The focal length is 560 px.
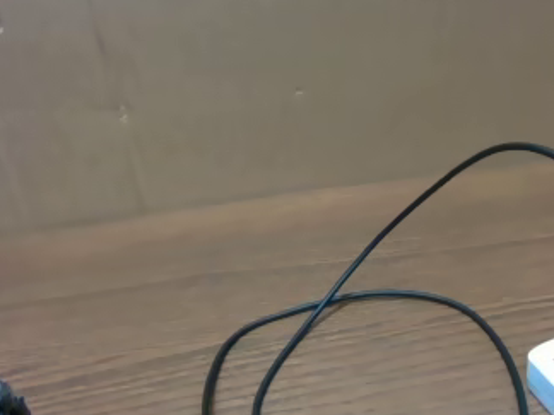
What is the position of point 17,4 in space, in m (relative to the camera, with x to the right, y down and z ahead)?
(-0.260, -0.205, 0.570)

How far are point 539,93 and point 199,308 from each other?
0.424 meters

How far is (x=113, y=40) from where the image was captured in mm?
581

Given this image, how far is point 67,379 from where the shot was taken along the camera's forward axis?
0.401 metres

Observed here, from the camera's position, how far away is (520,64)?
0.574m

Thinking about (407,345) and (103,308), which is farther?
(103,308)

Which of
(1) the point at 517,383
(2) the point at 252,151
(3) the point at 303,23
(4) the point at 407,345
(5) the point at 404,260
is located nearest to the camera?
(1) the point at 517,383

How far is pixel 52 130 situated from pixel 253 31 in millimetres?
248

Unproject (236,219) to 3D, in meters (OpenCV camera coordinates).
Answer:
(-0.042, 0.013, 0.594)

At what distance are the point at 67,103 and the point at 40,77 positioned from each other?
0.121ft

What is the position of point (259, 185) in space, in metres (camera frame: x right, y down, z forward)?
(-0.019, -0.025, 0.639)

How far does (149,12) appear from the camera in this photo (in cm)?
56.9

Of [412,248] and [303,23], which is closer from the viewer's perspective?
[412,248]

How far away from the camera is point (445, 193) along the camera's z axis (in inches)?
22.38

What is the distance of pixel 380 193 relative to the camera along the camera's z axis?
0.595m

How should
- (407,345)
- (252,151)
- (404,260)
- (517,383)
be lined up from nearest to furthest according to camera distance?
1. (517,383)
2. (407,345)
3. (404,260)
4. (252,151)

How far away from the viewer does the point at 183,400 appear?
36.3 cm

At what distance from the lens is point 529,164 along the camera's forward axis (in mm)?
600

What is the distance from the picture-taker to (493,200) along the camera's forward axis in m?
0.540

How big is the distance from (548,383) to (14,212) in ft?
1.937

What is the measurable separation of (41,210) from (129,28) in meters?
0.239

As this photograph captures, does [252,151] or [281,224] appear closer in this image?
[281,224]

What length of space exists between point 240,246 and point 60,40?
0.935 ft
